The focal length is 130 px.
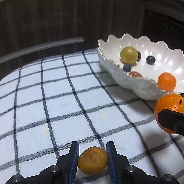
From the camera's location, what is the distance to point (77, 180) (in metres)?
0.12

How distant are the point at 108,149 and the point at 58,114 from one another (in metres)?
0.12

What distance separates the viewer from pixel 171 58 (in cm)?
32.9

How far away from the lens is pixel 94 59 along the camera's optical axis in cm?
35.4

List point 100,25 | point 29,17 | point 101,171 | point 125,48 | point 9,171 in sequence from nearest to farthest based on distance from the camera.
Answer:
point 101,171 < point 9,171 < point 125,48 < point 29,17 < point 100,25

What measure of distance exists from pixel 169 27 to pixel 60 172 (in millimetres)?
788

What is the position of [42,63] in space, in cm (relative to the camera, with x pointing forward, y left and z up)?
(33.9, 13.9, 8.7)

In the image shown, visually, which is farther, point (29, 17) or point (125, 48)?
point (29, 17)

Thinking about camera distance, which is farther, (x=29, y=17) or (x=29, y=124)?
(x=29, y=17)

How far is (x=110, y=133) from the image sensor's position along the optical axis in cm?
17.9

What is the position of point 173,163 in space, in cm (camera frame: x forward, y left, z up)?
(13.6, -12.2, -10.0)

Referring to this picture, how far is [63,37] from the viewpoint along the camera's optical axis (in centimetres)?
66.2

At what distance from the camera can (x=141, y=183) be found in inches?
2.16

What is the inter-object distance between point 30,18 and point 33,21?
0.03m

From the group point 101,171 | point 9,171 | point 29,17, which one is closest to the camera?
point 101,171

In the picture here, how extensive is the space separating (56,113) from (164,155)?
0.18 meters

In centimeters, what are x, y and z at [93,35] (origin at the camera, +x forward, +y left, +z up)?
(72.3, -0.5, 34.6)

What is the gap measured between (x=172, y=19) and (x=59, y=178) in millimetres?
789

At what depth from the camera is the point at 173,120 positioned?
96 millimetres

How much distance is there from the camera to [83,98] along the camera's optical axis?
23.5 centimetres

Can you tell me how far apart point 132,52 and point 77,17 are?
476mm

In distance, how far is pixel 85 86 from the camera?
0.26 metres

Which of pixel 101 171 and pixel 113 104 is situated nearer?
pixel 101 171
